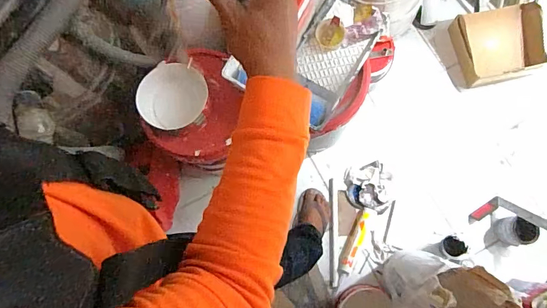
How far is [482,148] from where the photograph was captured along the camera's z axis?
125.8cm

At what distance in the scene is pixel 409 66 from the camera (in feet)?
4.51

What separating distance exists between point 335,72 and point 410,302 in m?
0.55

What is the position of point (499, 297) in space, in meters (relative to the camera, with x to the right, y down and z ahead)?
(0.450, 0.284, 0.742)

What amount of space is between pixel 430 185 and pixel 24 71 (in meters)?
1.15

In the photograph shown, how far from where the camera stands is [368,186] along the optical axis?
1241mm

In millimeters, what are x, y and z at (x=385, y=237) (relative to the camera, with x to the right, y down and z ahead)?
(360, 267, 1225)

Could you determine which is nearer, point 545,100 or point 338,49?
point 338,49

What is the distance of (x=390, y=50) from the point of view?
117.5 centimetres

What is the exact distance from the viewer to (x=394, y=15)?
120.3 centimetres

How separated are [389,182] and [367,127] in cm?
22.2

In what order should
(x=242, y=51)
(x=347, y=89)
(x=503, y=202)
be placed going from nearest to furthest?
1. (x=242, y=51)
2. (x=347, y=89)
3. (x=503, y=202)

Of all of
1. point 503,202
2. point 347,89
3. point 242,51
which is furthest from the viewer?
point 503,202

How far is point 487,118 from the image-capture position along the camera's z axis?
1.27 metres

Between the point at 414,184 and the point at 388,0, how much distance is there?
0.60m

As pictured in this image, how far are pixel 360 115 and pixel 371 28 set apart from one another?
0.47 meters

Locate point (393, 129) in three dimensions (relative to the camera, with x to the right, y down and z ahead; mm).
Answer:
(429, -87, 1352)

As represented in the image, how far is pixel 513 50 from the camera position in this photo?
4.018 ft

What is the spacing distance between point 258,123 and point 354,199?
93.1 centimetres

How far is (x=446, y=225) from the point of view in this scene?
120.8cm

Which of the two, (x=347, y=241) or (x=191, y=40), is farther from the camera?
(x=347, y=241)

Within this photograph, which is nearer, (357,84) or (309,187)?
(357,84)

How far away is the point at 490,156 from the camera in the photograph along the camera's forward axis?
124.6 cm
